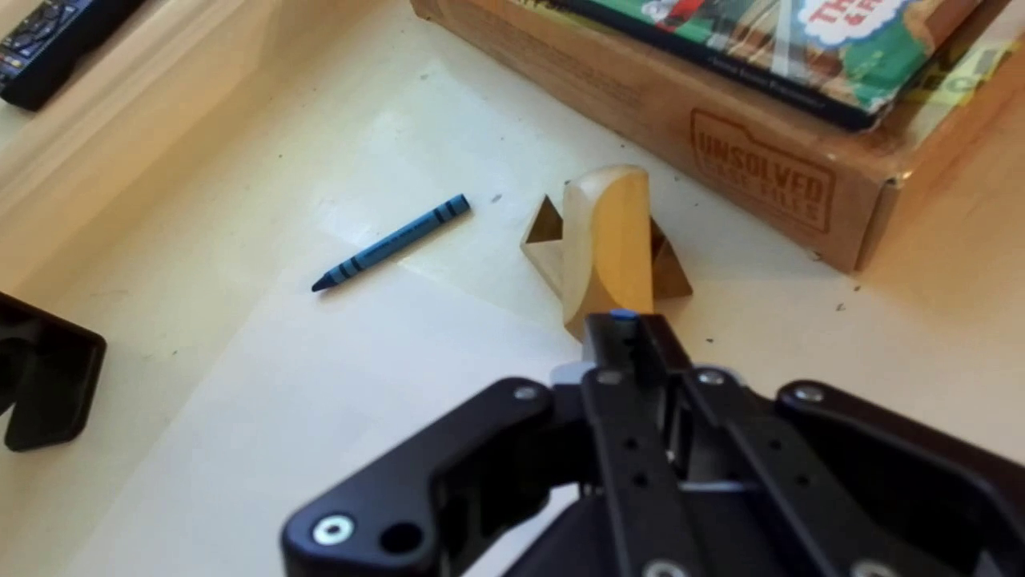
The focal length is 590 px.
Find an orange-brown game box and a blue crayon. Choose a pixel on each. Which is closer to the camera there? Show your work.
Orange-brown game box: at (827, 181), depth ≈ 18.1 cm
Blue crayon: at (418, 229), depth ≈ 27.6 cm
Compare the depths: 18.1 < 27.6
Closer to the camera: orange-brown game box
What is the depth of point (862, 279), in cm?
20.8
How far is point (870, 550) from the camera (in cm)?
7.3
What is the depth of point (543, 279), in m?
0.249
